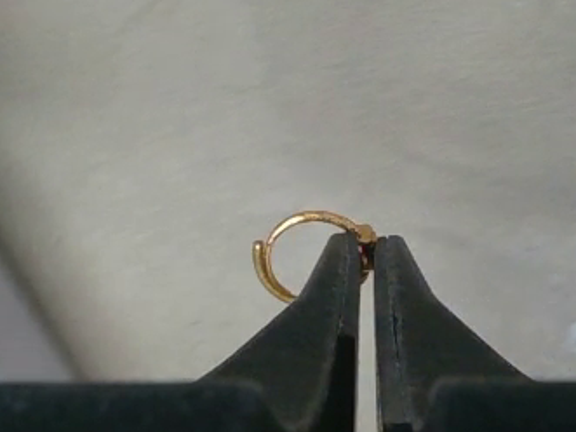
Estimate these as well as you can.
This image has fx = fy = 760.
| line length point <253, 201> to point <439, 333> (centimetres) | 11.2 |
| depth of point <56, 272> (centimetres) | 21.8 |
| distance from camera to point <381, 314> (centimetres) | 10.2 |
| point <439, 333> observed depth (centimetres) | 9.3 |
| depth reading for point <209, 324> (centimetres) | 21.6 |
